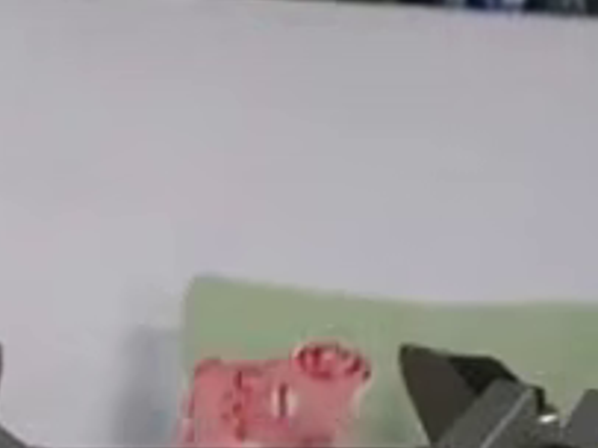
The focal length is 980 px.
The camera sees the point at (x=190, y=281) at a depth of 34.7cm.
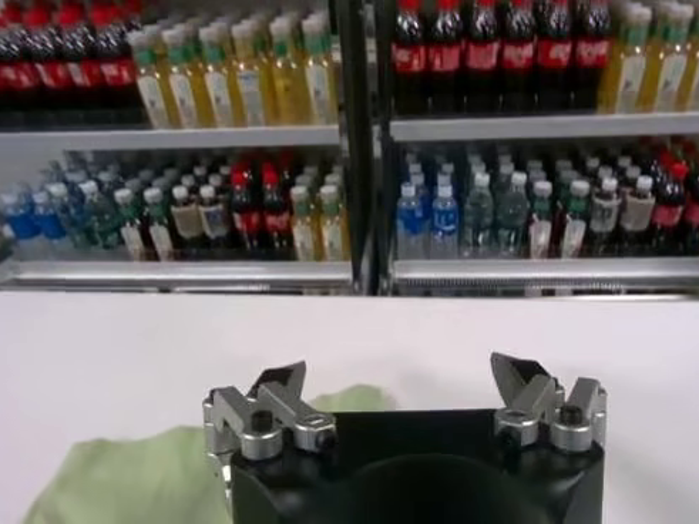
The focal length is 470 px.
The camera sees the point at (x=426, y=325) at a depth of 32.6cm.
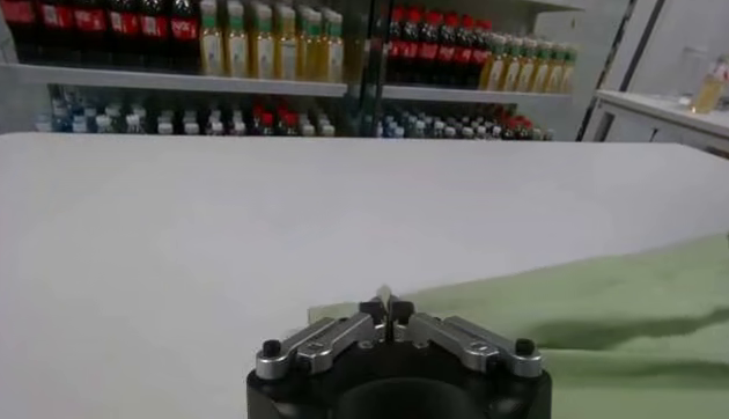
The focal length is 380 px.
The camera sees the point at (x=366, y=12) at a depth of 109.5cm.
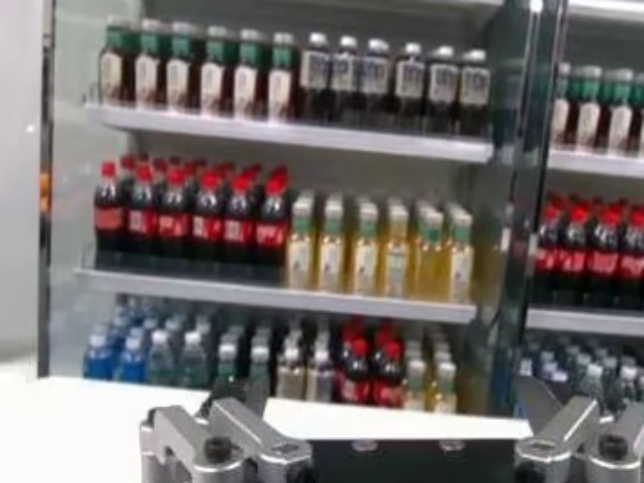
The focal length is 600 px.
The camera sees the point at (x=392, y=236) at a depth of 133.6cm.
